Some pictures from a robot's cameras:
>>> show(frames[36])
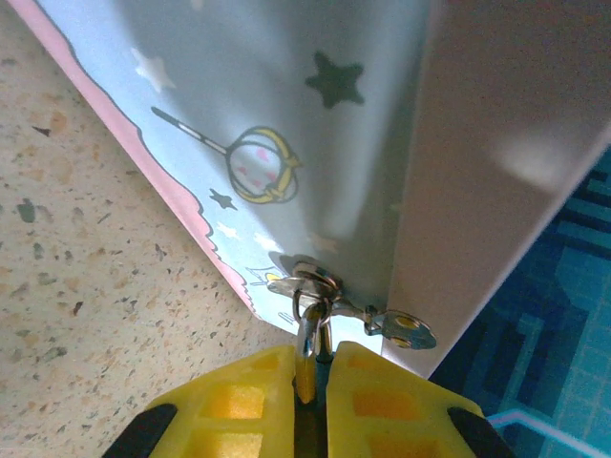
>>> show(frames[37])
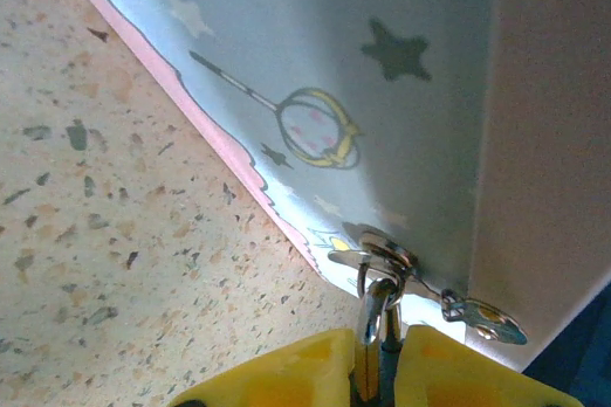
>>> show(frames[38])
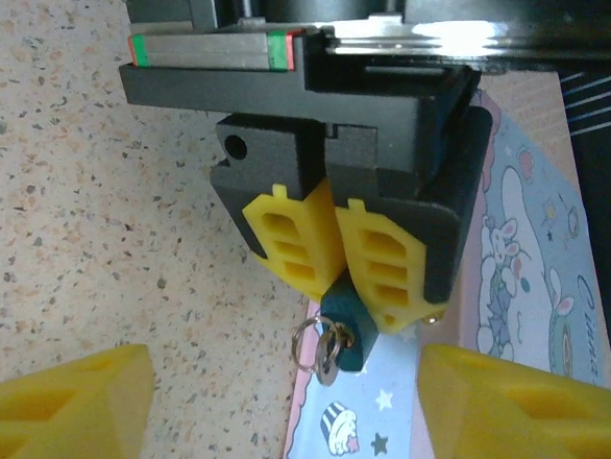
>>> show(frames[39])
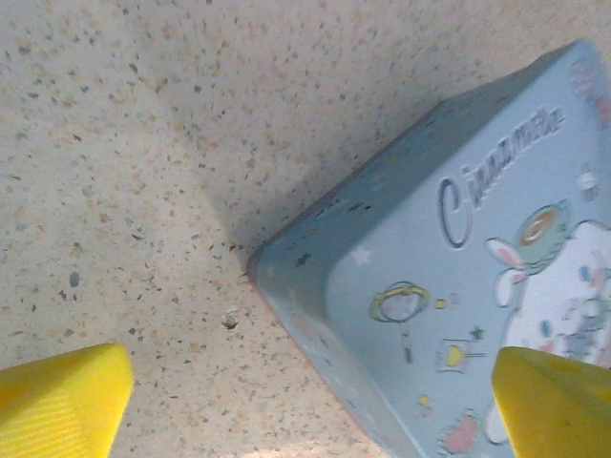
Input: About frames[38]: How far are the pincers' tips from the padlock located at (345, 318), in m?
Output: 0.028
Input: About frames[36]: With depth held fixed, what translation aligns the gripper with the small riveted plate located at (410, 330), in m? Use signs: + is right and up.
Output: (0.024, 0.009)
